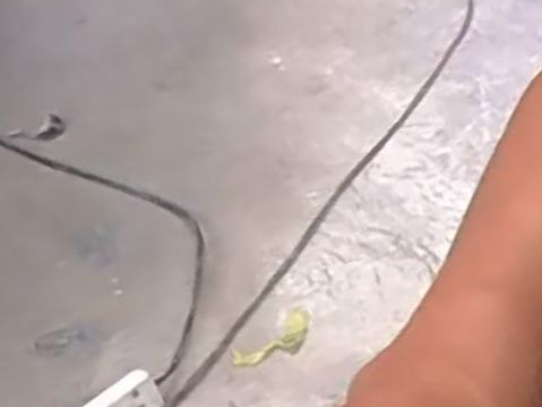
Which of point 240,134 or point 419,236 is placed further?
point 240,134

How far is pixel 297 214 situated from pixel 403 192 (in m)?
0.141

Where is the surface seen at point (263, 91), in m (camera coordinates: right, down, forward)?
(-0.011, -0.163, 1.294)

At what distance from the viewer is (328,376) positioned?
0.901 m

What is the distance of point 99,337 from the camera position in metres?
0.955

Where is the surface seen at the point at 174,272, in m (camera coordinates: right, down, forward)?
(-0.108, 0.078, 1.019)

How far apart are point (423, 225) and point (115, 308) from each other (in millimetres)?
373

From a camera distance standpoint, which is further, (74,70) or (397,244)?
(74,70)

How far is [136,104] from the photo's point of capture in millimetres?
1278

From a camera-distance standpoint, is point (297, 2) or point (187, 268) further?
point (297, 2)

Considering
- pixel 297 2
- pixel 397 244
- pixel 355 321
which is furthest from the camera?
pixel 297 2

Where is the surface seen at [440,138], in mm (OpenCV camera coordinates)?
(235, -89, 1216)

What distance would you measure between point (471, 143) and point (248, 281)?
40.1 cm

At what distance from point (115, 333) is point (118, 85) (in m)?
0.462

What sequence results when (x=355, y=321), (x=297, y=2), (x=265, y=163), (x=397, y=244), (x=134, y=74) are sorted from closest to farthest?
(x=355, y=321)
(x=397, y=244)
(x=265, y=163)
(x=134, y=74)
(x=297, y=2)

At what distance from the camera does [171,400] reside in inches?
34.97

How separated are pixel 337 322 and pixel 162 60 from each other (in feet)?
1.880

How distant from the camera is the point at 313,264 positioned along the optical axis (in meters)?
1.026

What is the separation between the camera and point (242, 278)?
39.69 inches

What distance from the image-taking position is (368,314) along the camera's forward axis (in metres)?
0.958

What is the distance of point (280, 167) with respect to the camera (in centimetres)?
117.4

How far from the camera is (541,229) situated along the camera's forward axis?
0.284 m

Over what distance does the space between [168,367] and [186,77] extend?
540 millimetres
